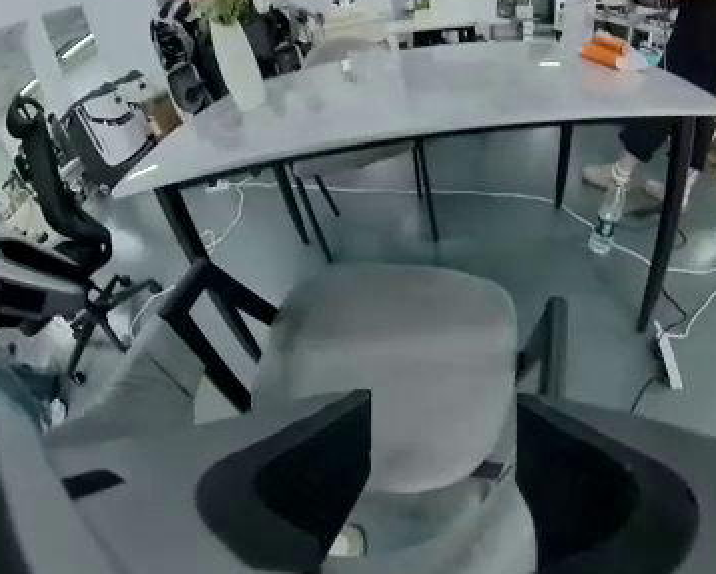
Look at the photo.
<question>The table located at (454,93) vs the power strip located at (668,360): is the first one farther from the camera? (yes/no)</question>
<answer>No</answer>
<question>In terms of distance from the camera, does the surface at (321,89) exceed the surface at (596,269)? (yes/no)</question>
<answer>No</answer>
<question>Need depth of the surface at (448,374) from the camera. Answer in centimetres. Number only.</question>
<answer>42.1</answer>
<question>How much distance lies between the power strip located at (668,360) and the table located at (454,93), point to point? Answer in centimetres. Number only.</question>
<answer>92.2</answer>
<question>Please report the distance between the lens and the surface at (700,283). Answer in centimetres. Number only.</question>
<answer>66.6</answer>
<question>What's the camera depth reading for the surface at (568,15)? Answer in centimetres. Number only.</question>
<answer>173.6</answer>
<question>Give an estimate of the distance between the surface at (448,374) and the surface at (568,15). Answer in centimetres. Number only.</question>
<answer>352.9</answer>
